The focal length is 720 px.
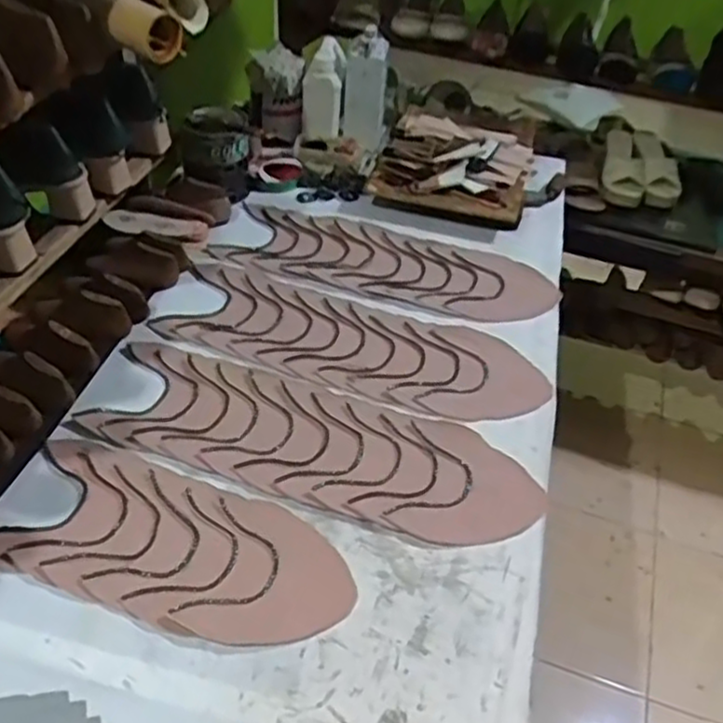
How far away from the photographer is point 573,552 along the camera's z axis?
1.66 meters

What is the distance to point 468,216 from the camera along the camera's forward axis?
3.881 feet

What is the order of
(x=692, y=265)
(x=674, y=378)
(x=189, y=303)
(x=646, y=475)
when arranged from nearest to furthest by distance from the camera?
(x=189, y=303)
(x=692, y=265)
(x=646, y=475)
(x=674, y=378)

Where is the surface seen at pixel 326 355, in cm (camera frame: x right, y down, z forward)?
(-4.6, -0.8, 95.6)

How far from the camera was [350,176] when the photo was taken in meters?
1.28

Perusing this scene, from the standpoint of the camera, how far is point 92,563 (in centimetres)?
72.1

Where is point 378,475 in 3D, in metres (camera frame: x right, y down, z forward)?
(0.020, 0.131, 0.828)

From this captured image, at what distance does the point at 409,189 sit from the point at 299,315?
1.081 ft

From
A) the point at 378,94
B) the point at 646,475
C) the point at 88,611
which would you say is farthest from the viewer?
the point at 646,475

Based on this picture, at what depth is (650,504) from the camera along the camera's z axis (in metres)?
1.79

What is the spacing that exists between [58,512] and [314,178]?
745 millimetres

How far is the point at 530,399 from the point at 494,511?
0.633ft

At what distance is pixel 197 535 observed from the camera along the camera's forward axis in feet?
2.50

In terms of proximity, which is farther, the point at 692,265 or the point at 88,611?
the point at 692,265

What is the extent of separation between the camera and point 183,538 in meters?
0.76

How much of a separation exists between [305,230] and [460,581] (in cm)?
63.8

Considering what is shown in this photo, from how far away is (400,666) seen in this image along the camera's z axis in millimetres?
678

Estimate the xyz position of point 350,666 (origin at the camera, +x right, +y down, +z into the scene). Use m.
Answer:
(-0.010, 0.284, 0.674)

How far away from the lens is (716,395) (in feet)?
6.84

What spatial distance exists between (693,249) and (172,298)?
107.4 centimetres

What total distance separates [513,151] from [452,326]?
44.2 cm

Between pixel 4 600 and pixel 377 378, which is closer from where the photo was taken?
pixel 4 600

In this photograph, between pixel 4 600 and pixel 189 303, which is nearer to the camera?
pixel 4 600
